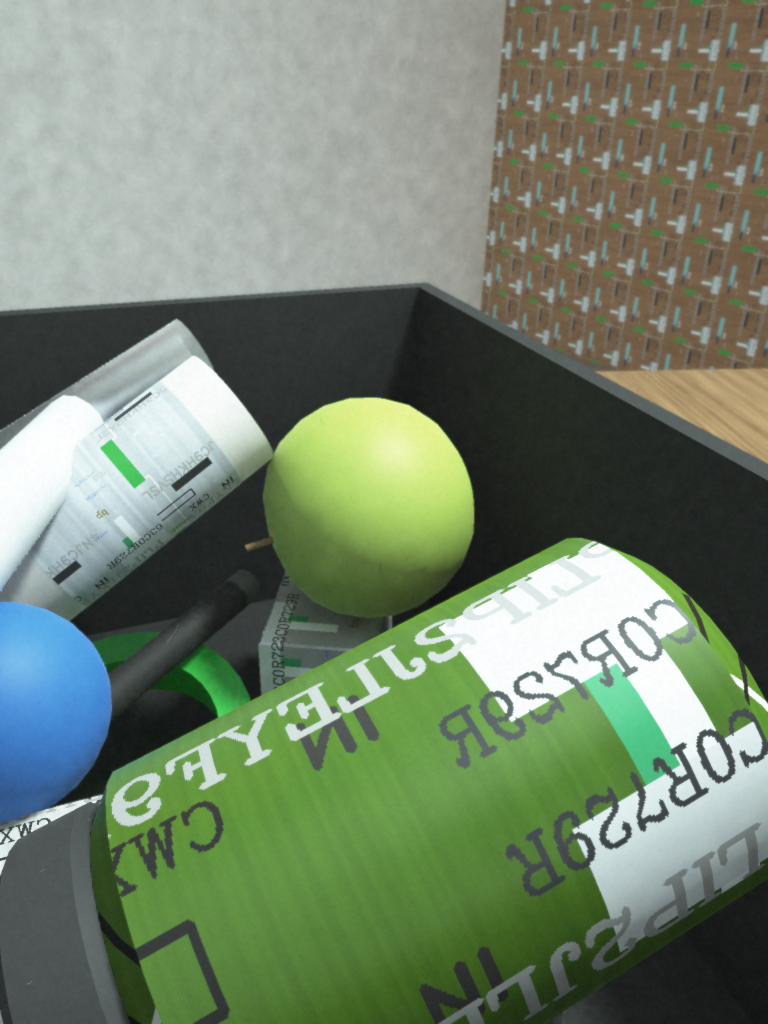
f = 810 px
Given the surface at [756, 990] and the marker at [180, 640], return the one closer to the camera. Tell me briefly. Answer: Closer: the surface at [756, 990]
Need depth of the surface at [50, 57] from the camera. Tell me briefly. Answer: Close to 215.6 cm.
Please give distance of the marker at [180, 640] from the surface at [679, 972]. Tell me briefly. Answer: Roughly 20.7 cm.
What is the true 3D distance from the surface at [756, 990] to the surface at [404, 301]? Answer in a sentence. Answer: It's about 31.1 cm.
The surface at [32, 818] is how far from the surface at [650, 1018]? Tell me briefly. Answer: Somewhere around 19.8 cm.
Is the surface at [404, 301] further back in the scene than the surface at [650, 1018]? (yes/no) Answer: Yes.
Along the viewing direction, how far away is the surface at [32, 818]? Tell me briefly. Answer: Around 19.9 cm.
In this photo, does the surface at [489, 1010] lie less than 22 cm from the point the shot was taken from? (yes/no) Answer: Yes.
